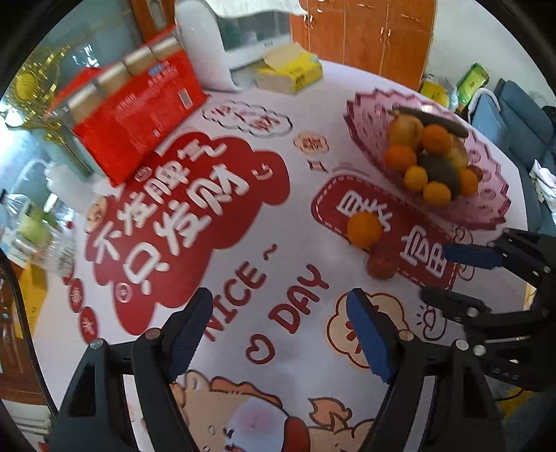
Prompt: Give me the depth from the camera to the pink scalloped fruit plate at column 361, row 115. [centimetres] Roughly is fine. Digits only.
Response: 25

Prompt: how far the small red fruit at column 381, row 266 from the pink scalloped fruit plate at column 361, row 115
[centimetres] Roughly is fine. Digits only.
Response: 21

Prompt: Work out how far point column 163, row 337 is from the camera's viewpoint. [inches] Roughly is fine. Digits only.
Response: 3

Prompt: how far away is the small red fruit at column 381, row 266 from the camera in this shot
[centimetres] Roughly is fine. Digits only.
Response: 19

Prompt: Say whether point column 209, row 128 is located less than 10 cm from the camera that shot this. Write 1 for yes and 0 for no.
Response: 0

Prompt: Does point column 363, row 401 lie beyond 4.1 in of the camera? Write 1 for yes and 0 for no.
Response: 1

